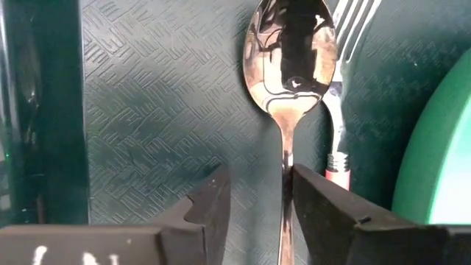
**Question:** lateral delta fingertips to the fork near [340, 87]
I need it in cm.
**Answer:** Right 4.3 centimetres.

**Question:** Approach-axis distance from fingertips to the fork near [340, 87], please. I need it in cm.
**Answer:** About 2.7 centimetres.

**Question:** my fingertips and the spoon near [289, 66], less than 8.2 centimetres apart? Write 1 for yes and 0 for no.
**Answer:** 1

